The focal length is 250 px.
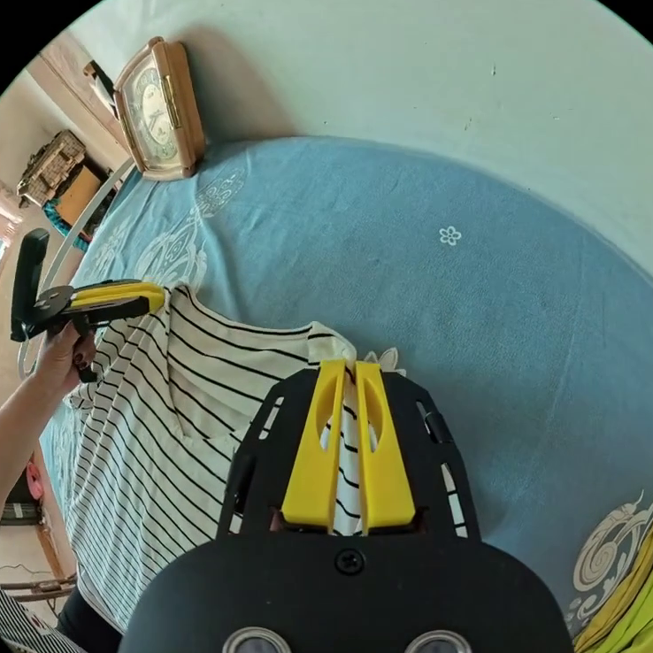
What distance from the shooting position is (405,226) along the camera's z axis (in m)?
0.322

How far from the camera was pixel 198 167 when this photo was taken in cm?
61.1

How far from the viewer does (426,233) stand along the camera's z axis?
0.309m

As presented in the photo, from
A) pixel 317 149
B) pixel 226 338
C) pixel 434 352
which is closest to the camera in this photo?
pixel 434 352

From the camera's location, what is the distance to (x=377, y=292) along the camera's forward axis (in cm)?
29.8

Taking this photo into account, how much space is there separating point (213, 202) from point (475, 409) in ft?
2.025

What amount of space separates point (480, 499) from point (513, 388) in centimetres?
12.5

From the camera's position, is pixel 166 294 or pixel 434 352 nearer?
pixel 434 352

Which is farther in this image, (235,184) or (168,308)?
(235,184)

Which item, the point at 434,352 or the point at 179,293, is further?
the point at 179,293

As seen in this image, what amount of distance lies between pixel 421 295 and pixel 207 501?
0.387 meters

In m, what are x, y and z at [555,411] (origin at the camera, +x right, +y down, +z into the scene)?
(0.251, 0.083, 0.185)

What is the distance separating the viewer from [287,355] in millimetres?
296

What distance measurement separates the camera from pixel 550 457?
0.170m

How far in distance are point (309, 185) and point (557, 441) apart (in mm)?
527

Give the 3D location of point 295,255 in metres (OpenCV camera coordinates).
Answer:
(-0.047, -0.105, 0.360)

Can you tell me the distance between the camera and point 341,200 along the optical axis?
1.231 ft

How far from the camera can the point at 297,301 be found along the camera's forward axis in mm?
329

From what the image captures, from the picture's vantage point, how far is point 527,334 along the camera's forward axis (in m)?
0.225

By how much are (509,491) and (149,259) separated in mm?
791

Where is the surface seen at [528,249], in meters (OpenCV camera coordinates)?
(0.264, -0.115, 0.257)

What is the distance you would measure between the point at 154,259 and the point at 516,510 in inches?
30.89

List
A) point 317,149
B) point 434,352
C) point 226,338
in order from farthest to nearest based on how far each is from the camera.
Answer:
point 317,149 → point 226,338 → point 434,352
